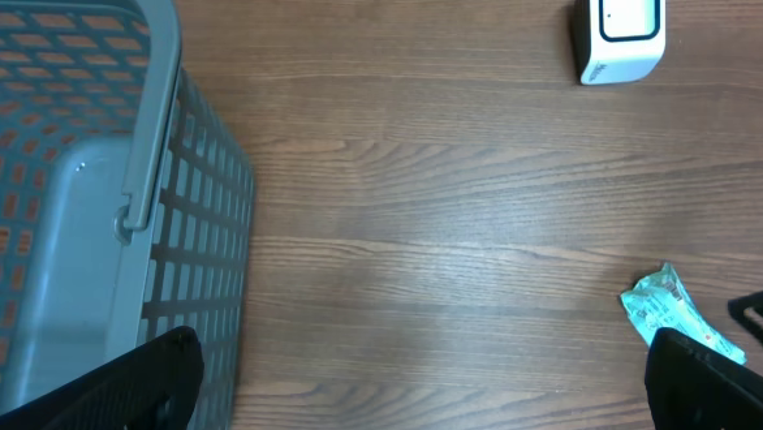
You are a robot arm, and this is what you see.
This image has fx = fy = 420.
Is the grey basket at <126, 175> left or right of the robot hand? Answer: Left
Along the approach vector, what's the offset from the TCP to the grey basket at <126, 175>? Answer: 13.4 cm
